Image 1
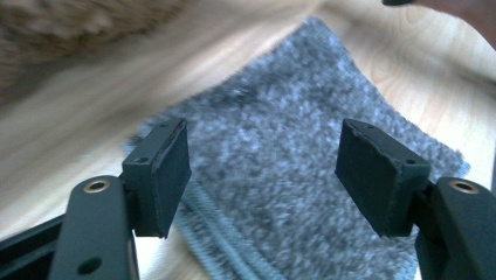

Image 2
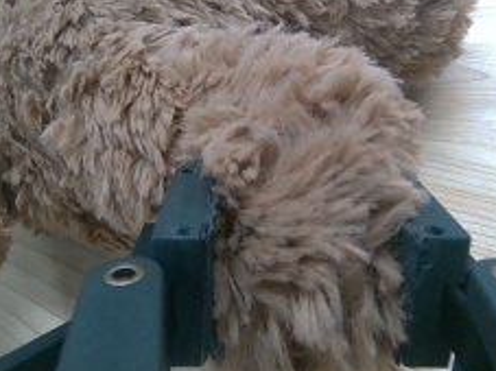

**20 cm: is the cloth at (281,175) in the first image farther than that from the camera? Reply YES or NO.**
NO

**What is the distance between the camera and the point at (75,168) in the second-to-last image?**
The depth is 12.5 cm.

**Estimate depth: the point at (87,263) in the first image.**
Estimated at 4.7 cm.

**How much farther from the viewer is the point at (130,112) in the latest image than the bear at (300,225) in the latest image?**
It's 2.4 cm farther away.

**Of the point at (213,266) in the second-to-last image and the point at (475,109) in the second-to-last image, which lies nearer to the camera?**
the point at (213,266) in the second-to-last image

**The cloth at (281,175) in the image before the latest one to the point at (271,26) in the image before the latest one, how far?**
About 14.6 cm.

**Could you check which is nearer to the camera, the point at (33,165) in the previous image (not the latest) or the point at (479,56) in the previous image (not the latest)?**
Pretty sure it's the point at (33,165) in the previous image (not the latest).

